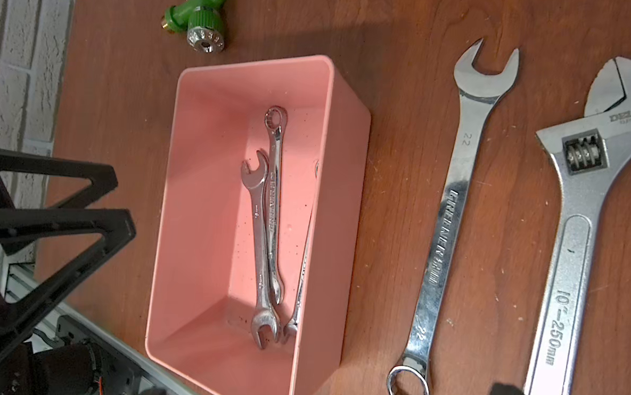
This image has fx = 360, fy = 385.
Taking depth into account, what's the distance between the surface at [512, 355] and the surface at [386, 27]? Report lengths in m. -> 0.253 m
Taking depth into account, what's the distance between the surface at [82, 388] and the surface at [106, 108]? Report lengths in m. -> 0.348 m
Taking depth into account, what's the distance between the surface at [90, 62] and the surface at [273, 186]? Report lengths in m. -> 0.414 m
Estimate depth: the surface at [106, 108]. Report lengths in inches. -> 21.0 in
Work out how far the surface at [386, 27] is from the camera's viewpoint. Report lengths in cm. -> 30.3 cm
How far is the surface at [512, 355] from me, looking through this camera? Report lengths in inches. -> 9.1 in
